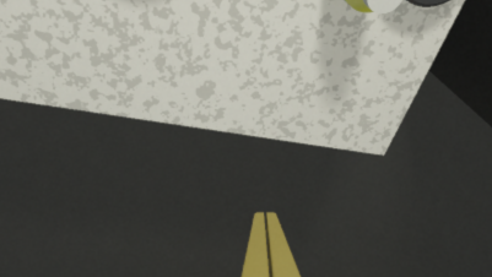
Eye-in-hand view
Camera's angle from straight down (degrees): 34 degrees
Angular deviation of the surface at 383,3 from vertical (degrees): 90 degrees
